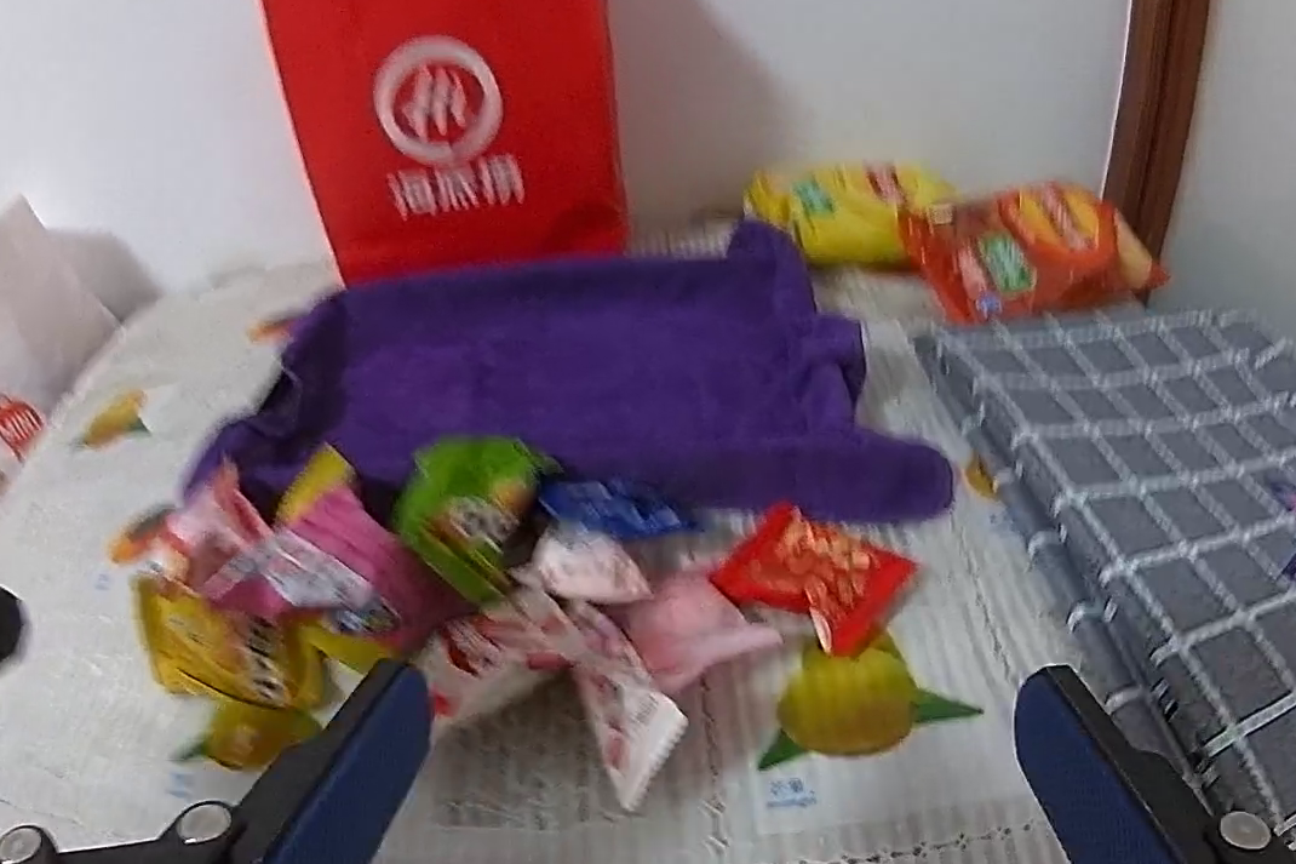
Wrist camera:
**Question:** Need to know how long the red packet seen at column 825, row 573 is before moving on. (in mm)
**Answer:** 67 millimetres

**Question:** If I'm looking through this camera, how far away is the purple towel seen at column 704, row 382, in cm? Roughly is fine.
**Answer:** 42 centimetres

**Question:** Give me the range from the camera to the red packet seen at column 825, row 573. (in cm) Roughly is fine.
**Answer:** 29 centimetres

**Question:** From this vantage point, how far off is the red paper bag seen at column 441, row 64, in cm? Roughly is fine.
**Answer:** 41 centimetres

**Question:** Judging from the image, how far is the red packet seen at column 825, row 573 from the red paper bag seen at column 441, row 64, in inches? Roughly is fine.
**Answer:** 15 inches

